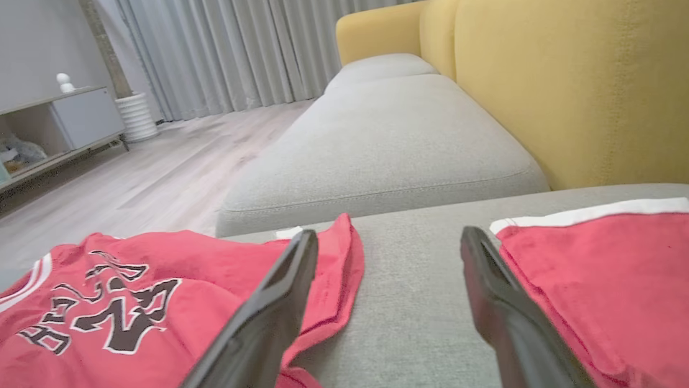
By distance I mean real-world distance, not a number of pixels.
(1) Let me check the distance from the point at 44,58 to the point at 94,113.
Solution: ~57.5cm
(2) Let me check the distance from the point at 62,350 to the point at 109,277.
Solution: ~7.5cm
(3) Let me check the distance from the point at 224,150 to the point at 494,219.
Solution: ~224.9cm
